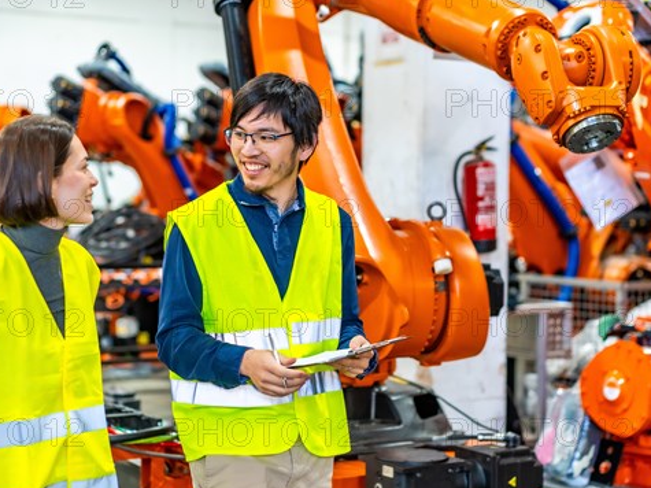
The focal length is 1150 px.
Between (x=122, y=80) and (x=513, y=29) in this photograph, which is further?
(x=122, y=80)

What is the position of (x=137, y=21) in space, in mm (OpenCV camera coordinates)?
(-2741, -3251, 16693)

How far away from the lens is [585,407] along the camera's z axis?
470 cm

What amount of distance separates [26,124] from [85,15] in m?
14.6

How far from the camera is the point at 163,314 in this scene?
2.61 metres

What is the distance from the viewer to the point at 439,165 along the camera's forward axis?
5231 mm

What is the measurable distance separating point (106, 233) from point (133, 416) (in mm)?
3854

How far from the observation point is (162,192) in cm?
883

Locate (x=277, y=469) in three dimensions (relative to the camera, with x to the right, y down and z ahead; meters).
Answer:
(-0.11, 0.51, 2.60)

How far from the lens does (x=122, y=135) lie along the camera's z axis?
839 centimetres

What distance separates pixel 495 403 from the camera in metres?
5.48

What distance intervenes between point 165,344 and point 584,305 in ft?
14.6

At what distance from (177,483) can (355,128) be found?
3.70 m

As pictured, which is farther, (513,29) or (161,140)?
(161,140)

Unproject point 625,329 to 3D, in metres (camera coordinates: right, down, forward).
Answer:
(1.25, 0.36, 4.79)

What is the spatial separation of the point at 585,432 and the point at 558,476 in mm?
216

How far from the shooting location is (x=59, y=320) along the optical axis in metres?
2.35

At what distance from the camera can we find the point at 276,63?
12.9 feet

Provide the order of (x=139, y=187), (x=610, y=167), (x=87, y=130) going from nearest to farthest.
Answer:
(x=610, y=167) → (x=87, y=130) → (x=139, y=187)

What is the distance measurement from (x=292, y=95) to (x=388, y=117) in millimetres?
2709

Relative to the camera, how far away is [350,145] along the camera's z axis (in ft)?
12.8

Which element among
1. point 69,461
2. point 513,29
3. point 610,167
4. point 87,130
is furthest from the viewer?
point 87,130
